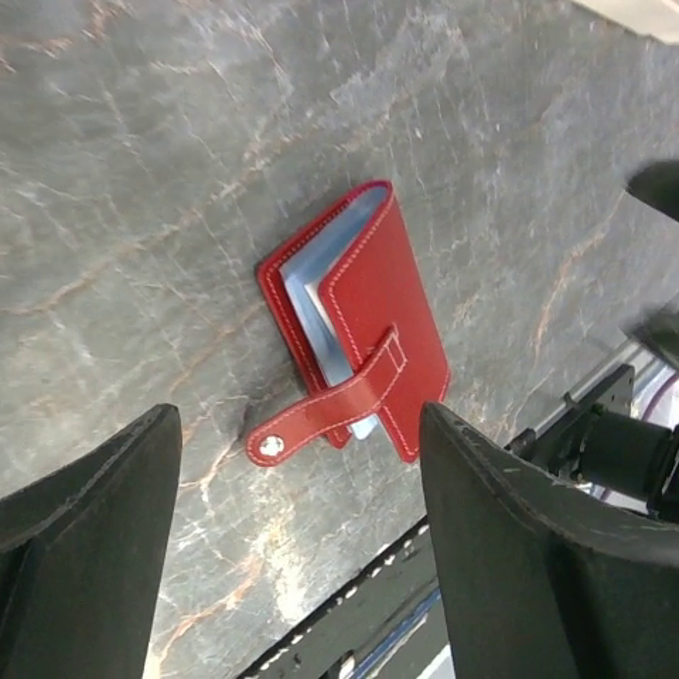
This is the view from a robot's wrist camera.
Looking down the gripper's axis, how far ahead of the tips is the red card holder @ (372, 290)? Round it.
The red card holder: 0.09 m.
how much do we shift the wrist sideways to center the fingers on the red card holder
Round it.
Looks like 0.03 m right.
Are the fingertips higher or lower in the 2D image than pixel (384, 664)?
The fingertips are higher in the 2D image.
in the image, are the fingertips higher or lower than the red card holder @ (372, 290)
In the image, the fingertips appear lower than the red card holder @ (372, 290).
